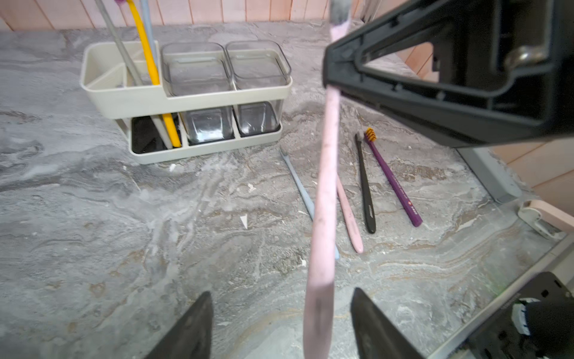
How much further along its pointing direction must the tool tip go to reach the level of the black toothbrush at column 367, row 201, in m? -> About 0.204 m along the axis.
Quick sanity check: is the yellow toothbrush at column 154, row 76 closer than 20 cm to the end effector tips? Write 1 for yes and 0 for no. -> 0
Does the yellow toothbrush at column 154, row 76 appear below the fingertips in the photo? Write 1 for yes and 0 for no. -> 0.
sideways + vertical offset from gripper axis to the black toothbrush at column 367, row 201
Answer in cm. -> To line the gripper up with the black toothbrush at column 367, row 201 in its own frame, it should move 13.3 cm to the right and 7.5 cm down.
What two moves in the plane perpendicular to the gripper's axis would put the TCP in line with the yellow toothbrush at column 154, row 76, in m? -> You'd move 0.136 m to the left and 0.087 m up.
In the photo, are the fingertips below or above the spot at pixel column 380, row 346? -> The fingertips appear above the spot at pixel column 380, row 346 in the photo.
